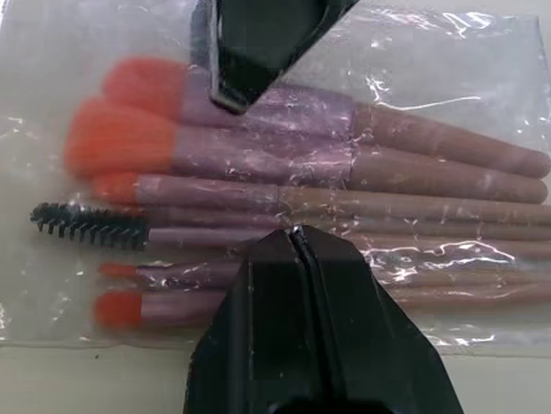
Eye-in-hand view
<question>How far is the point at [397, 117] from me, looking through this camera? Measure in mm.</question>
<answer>120 millimetres</answer>
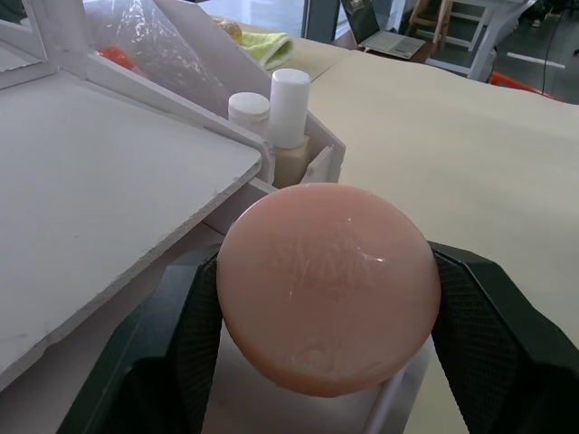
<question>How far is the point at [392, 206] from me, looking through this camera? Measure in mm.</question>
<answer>88 millimetres</answer>
